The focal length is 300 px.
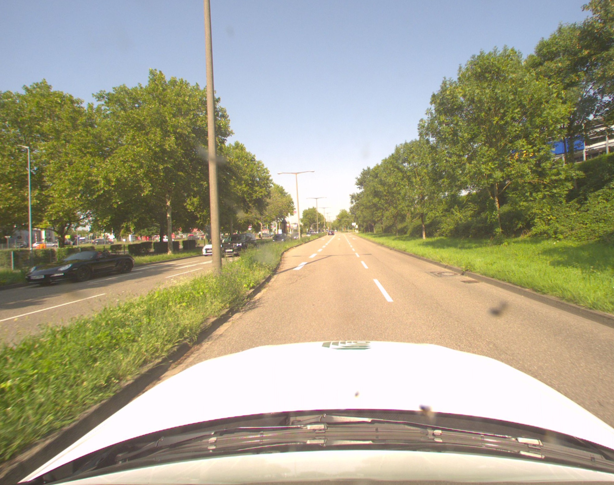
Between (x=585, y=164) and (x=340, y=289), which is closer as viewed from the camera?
(x=340, y=289)

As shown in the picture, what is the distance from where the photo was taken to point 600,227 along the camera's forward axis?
11601 millimetres

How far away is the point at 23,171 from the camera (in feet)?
82.1

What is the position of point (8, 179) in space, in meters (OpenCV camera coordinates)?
(-23.20, -4.97, 26.07)

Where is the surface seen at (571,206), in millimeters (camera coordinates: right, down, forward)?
(15694, -2109, 15693)

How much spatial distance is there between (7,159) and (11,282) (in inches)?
687

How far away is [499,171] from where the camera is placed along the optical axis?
14207 millimetres

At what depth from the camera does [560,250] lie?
1039 cm

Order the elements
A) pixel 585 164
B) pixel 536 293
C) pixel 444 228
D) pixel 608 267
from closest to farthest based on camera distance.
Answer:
pixel 536 293, pixel 608 267, pixel 585 164, pixel 444 228

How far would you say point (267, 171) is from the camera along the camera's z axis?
40415mm

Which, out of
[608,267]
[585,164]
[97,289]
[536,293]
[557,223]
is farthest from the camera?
[585,164]

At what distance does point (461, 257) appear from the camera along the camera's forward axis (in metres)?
11.0

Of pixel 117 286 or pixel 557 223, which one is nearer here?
pixel 117 286

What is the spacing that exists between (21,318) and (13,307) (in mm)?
5887

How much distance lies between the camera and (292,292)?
759cm

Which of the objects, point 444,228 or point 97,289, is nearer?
point 97,289

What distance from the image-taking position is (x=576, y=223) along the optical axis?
42.4ft

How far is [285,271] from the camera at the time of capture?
1198 centimetres

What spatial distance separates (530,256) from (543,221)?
32.1 ft

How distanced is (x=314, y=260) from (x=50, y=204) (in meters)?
23.6

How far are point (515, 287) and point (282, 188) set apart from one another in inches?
2589

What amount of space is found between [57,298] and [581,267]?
14.4 metres

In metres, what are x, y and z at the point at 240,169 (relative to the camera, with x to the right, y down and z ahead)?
(-6.34, -7.06, 29.64)
